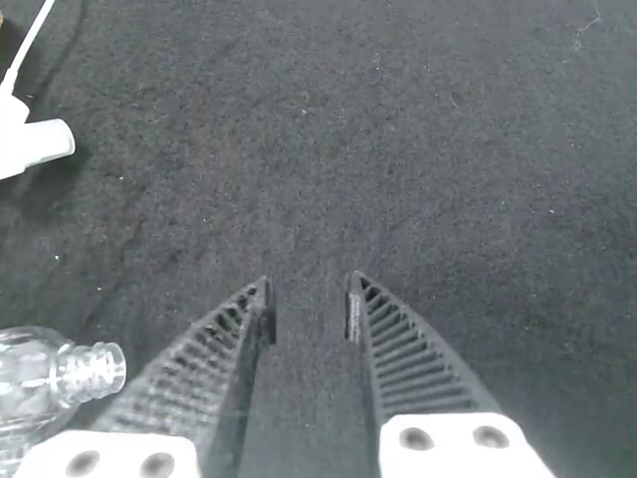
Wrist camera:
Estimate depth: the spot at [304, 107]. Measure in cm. 22.5 centimetres
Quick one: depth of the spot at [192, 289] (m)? 0.194 metres
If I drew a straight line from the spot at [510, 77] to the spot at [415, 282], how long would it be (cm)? 11.9 centimetres
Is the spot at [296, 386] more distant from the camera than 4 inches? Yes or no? Yes
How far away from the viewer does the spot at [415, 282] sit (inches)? 7.5 inches
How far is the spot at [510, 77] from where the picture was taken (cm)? 22.7 centimetres
